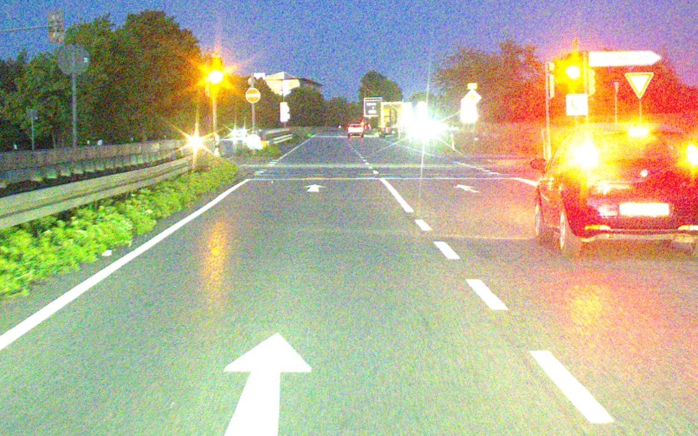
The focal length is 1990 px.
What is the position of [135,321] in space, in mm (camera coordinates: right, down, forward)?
(-1592, 769, 14857)

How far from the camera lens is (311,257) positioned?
2183 centimetres

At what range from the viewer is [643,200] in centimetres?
2105

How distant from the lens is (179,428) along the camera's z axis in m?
9.80

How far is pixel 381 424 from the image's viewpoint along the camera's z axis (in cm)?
1000

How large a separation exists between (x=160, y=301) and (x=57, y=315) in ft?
4.55

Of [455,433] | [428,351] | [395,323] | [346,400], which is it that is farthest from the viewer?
[395,323]

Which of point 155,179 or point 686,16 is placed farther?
point 686,16

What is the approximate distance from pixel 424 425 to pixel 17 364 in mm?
3279

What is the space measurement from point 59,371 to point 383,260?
9614 mm

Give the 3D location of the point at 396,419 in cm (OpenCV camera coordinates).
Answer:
(24, 101, 1015)

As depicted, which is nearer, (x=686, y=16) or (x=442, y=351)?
(x=442, y=351)

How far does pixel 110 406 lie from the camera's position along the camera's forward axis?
1042cm

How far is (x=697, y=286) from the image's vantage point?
59.4 ft

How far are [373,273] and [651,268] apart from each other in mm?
2973

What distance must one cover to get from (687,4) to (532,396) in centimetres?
5642

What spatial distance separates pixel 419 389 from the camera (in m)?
11.3

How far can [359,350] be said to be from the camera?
43.2 ft

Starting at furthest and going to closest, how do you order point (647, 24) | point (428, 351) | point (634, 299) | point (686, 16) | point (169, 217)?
point (647, 24), point (686, 16), point (169, 217), point (634, 299), point (428, 351)

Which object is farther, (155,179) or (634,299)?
(155,179)

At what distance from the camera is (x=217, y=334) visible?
14.0 m

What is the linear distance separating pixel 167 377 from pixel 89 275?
24.8 ft

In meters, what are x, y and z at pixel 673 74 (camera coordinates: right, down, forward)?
(9.53, -4.20, 58.42)
